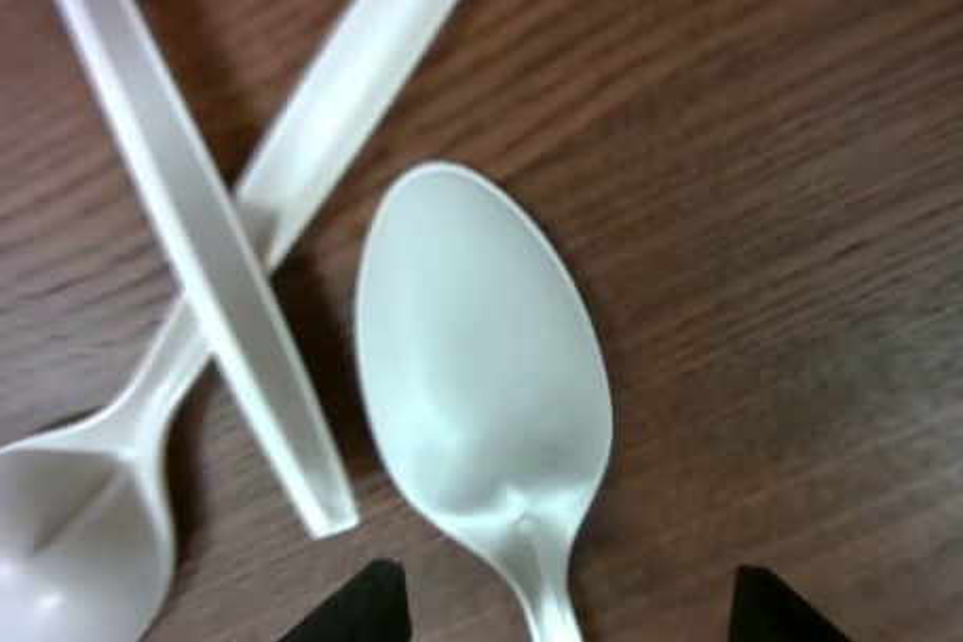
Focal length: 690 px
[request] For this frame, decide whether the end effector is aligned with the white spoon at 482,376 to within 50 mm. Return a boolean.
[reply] true
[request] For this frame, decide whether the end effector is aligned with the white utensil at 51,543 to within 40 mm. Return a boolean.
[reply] false
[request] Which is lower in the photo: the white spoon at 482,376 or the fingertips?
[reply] the fingertips
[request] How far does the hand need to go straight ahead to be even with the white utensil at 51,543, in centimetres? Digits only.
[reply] 1.5
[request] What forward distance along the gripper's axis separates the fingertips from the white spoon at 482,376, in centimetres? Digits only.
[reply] 2.4
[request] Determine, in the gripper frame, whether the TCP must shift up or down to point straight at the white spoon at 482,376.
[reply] up
